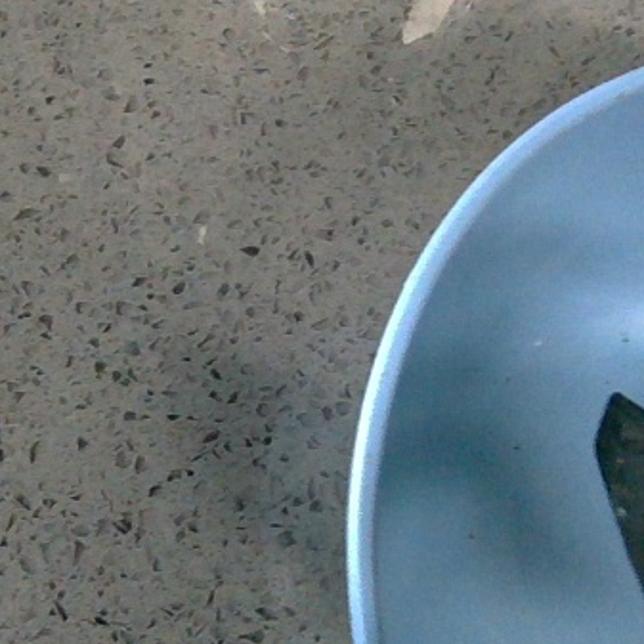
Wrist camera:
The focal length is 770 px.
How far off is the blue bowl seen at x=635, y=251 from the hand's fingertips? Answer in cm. 7.9
